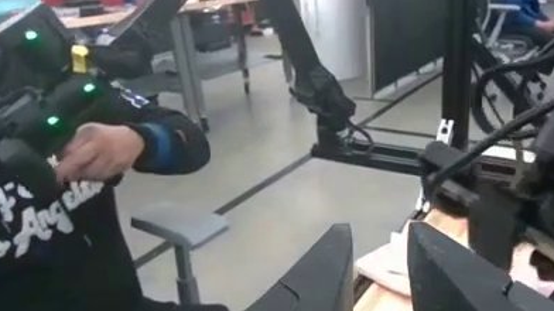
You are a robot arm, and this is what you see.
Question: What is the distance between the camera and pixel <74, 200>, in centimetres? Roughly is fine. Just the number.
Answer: 74

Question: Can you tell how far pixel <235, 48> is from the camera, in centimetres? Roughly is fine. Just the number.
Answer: 442

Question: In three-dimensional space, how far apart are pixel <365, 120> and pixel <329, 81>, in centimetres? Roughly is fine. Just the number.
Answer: 274

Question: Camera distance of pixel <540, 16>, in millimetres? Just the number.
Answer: 3287

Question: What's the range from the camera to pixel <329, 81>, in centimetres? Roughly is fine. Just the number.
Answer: 81

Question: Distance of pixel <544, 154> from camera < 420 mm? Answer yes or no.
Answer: yes

